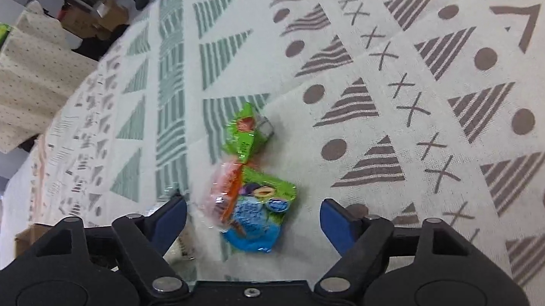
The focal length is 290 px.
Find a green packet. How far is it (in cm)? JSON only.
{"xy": [249, 131], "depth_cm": 19.7}
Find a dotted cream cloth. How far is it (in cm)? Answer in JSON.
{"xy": [36, 74], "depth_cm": 71.0}
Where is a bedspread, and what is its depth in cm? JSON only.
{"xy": [381, 18], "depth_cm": 18.6}
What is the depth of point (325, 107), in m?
0.20
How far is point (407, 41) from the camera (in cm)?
16.9
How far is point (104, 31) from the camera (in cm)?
172.8
